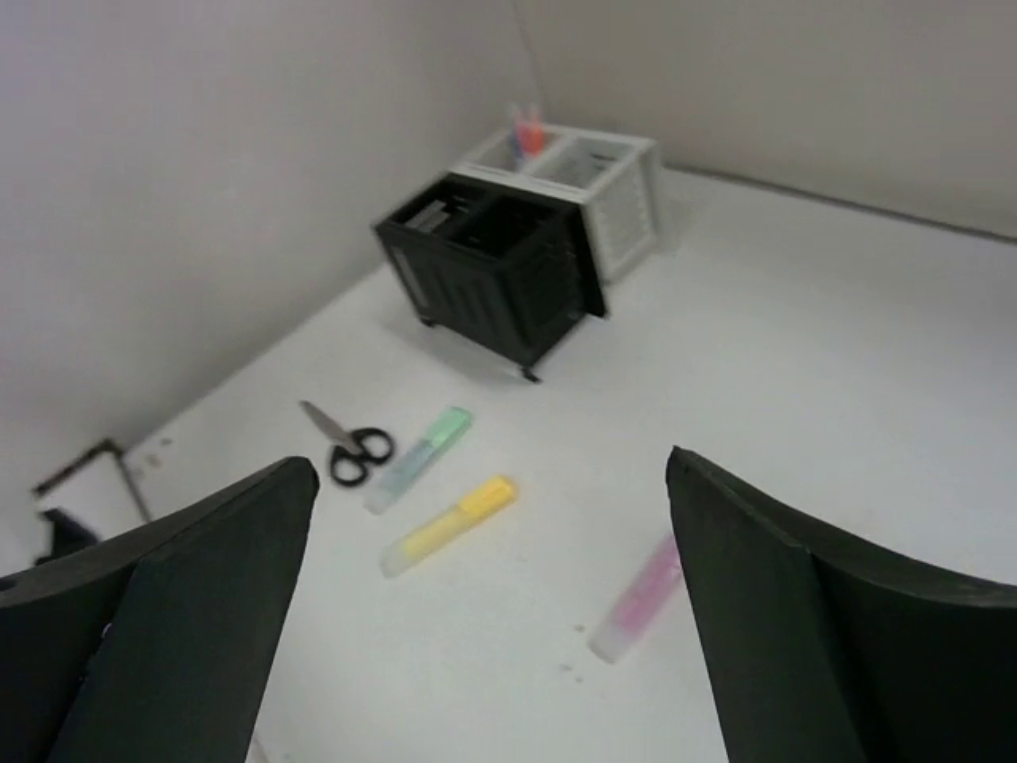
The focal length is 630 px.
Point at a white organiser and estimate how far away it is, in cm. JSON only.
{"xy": [606, 174], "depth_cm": 55.3}
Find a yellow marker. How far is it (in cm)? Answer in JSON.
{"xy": [496, 493], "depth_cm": 49.9}
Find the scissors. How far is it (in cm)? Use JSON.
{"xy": [361, 449], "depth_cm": 58.7}
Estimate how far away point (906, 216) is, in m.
0.60
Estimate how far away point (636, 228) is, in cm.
61.6
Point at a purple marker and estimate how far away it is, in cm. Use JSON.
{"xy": [658, 579], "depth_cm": 41.0}
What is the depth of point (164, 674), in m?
0.09
